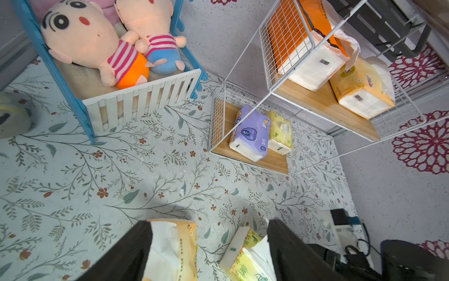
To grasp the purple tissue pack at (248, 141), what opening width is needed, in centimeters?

Maybe 10.4 cm.

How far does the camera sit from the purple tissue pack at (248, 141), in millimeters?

431 mm, roughly.

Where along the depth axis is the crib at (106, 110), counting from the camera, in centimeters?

Around 29.9 cm.

